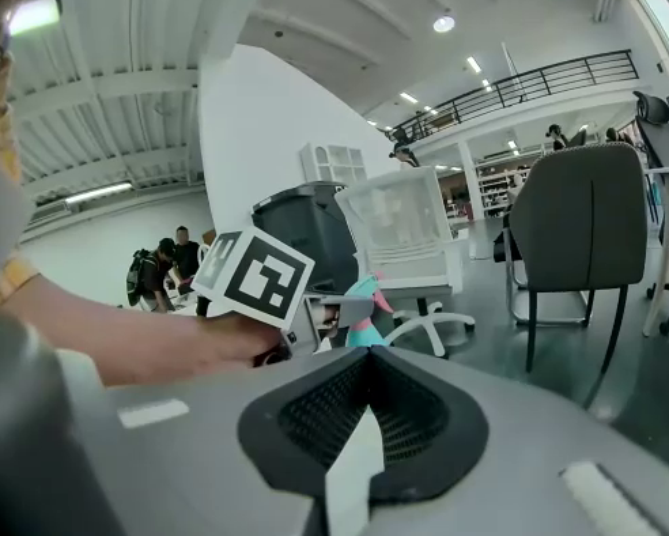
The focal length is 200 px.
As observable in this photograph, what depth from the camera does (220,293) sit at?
5.77 inches

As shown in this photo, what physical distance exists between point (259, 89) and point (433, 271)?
2.949 metres

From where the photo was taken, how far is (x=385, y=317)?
1394 millimetres

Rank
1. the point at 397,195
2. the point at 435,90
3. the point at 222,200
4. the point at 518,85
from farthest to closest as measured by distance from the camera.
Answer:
1. the point at 435,90
2. the point at 518,85
3. the point at 222,200
4. the point at 397,195

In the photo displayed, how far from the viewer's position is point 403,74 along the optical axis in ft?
13.561

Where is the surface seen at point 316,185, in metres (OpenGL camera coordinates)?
(-0.121, 0.498, -1.200)

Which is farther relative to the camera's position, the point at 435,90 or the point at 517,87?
the point at 435,90

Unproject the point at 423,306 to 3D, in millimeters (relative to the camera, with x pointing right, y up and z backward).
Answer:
(471, -217, -1033)

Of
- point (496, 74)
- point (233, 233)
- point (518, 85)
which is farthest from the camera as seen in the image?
point (496, 74)

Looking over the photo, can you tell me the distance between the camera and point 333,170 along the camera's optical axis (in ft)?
8.600

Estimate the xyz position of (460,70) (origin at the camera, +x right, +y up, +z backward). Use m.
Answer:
(3.350, 5.582, -3.545)

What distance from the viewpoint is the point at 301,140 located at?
8.172 feet

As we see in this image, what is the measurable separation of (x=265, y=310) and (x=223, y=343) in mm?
54

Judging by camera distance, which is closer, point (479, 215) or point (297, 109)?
point (297, 109)

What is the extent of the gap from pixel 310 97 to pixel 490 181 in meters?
5.169

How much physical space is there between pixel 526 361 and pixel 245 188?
74.85 inches

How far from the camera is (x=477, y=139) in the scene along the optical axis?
142.78 inches

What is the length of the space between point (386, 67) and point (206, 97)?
5994 millimetres

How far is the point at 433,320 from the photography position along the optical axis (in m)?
1.018

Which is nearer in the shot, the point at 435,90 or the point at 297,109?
the point at 297,109

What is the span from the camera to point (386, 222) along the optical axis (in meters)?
0.820

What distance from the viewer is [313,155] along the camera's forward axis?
2426mm

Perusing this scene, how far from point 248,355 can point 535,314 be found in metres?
0.855
